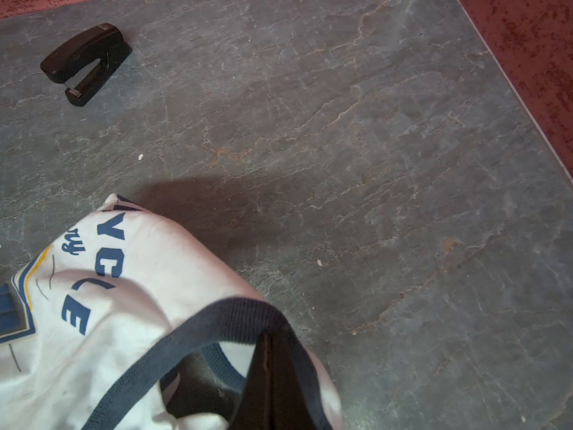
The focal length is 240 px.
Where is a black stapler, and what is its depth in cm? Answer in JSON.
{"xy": [86, 63], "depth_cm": 29.3}
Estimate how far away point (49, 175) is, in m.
0.285
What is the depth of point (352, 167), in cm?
26.7
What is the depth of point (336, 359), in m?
0.213
